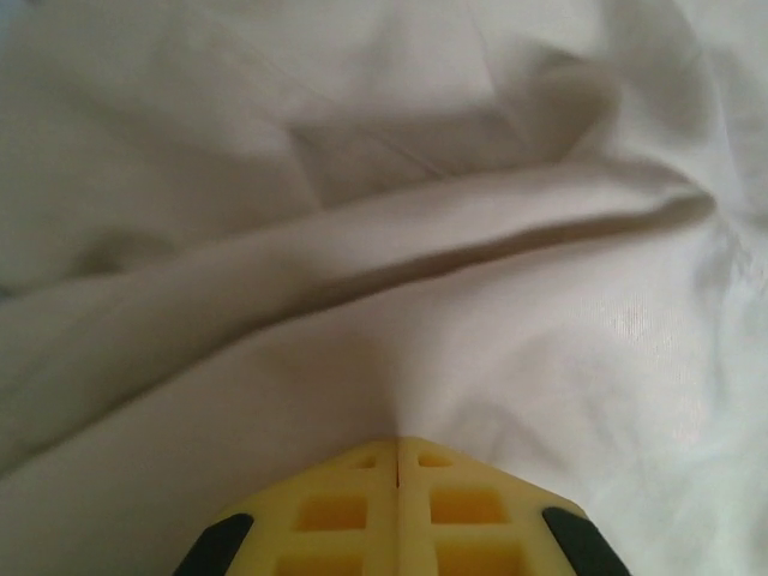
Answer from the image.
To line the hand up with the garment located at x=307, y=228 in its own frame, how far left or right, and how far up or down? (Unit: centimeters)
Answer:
Left by 1.8 centimeters / up by 4.2 centimeters.
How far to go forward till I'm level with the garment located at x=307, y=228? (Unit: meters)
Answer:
0.019 meters.
